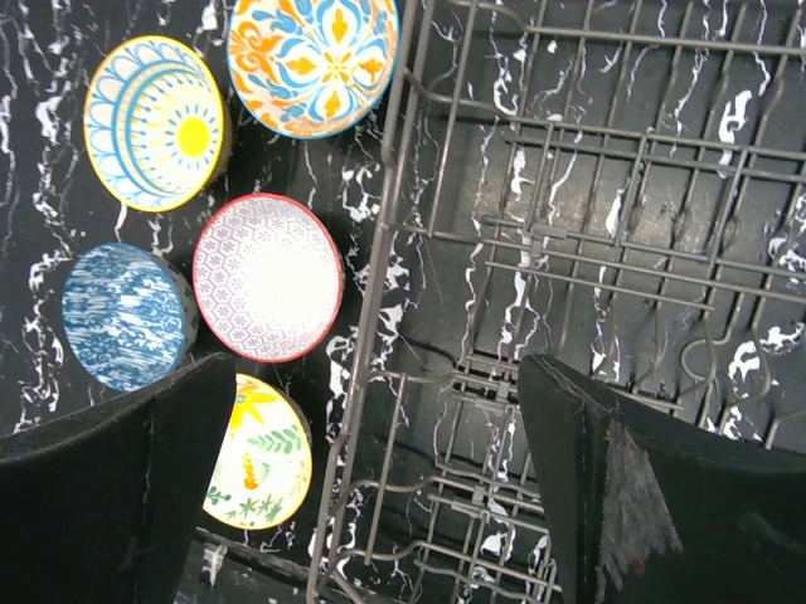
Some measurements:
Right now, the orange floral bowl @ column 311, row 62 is 12 inches from the gripper tips.
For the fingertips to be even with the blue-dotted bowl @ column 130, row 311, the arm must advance 8 inches.
